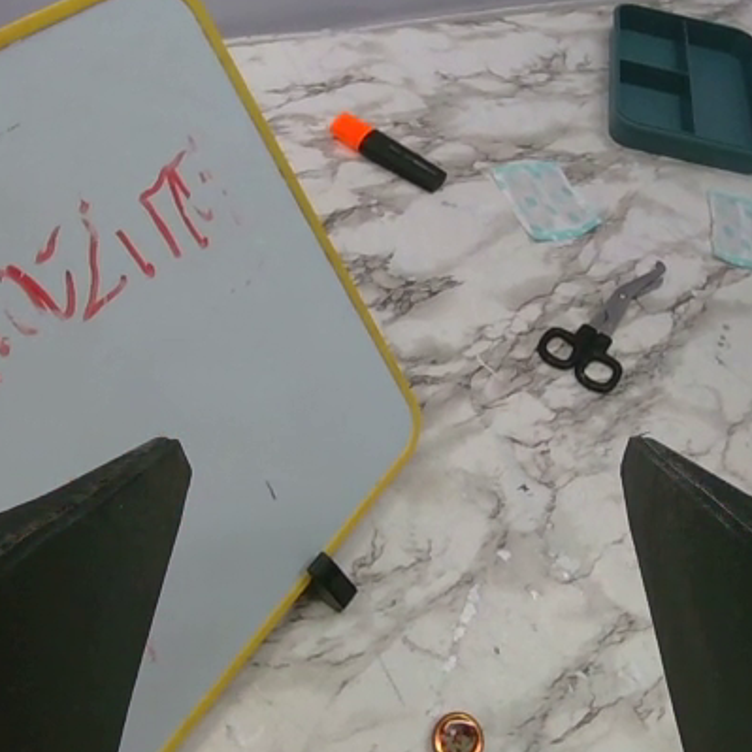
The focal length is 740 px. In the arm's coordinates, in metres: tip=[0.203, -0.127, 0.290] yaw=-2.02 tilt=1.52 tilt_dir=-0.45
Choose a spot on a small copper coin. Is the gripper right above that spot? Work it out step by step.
Small copper coin: at (458, 743)
Going straight down, the gripper lands at: (340, 728)
Error right in the image: about 0.060 m
Error up in the image: about -0.007 m
Image right, in the arm's axes = (cos(yaw), sin(yaw)) = (cos(-2.02), sin(-2.02)) = (-0.434, -0.901)
Image up, in the arm's axes = (-sin(yaw), cos(yaw)) = (0.901, -0.434)
Move = error right * image right + error up * image up = 0.060 * (-0.434, -0.901) + (-0.007) * (0.901, -0.434) = (-0.032, -0.051) m
New position = tip + move = (0.203, -0.127) + (-0.032, -0.051) = (0.171, -0.178) m
Distance to move = sqrt((-0.032)^2 + (-0.051)^2) = 0.060 m
Lined up (within 0.02 m)? 0.060 >= 0.02, so no
